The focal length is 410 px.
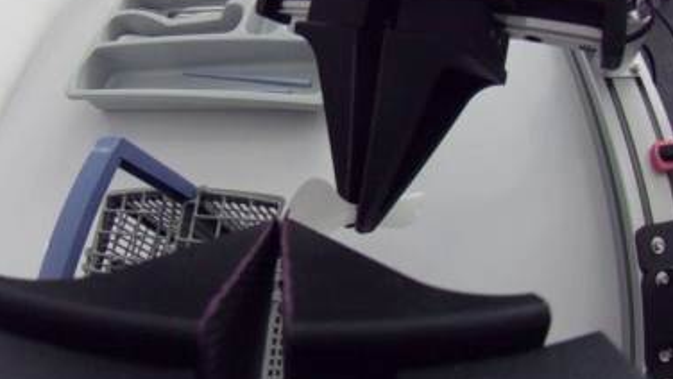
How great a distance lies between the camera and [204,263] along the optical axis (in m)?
0.07

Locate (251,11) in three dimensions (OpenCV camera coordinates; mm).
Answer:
(-101, -213, 446)

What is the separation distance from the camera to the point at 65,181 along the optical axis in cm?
44.7

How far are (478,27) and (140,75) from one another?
1.660ft

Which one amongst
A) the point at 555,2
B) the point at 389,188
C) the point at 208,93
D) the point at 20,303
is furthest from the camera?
the point at 208,93

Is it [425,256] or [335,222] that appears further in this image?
[425,256]

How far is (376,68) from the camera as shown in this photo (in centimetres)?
14.7

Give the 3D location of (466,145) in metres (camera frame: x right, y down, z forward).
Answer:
(0.126, -0.039, 0.378)

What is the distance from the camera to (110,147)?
182 mm

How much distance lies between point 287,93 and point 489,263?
27.3 centimetres

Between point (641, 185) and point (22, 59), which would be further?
point (22, 59)

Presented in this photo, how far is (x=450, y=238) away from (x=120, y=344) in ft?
1.09

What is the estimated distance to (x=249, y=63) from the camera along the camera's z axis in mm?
458

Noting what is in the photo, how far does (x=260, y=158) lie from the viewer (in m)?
0.41

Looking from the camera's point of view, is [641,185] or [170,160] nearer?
[641,185]

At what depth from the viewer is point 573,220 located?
0.33 m

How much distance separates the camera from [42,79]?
0.56 m

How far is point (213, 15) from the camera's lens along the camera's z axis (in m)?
0.49

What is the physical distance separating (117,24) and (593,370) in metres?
0.63

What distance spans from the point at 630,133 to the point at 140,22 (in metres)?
0.62

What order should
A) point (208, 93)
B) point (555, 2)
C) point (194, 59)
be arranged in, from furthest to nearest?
point (194, 59), point (208, 93), point (555, 2)

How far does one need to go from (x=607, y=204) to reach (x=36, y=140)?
734 millimetres

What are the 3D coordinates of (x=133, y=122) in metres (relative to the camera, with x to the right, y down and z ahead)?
(-0.258, -0.079, 0.465)
